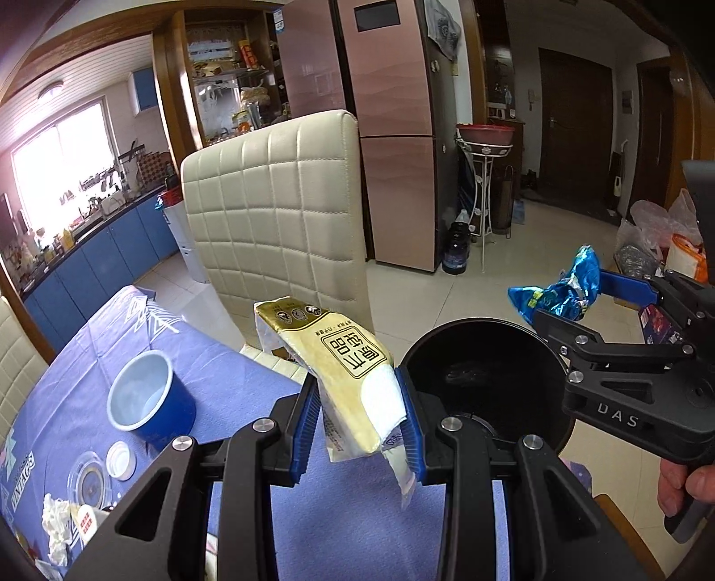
Operator: Which is the far one, the surface at column 500, row 239 or the surface at column 476, row 274? Answer in a sentence.
Robot: The surface at column 500, row 239 is the farther one.
Operator: How far is the surface at column 138, row 224 from where the picture was taken? Tell me briefly.
Robot: Close to 2.09 m.
Operator: Are the camera and the surface at column 523, row 178 separated by more than 6 m? Return a boolean.
Robot: false
Operator: How far is the surface at column 553, row 421 to the surface at column 138, row 224? Tell me briefly.
Robot: 3.28 m
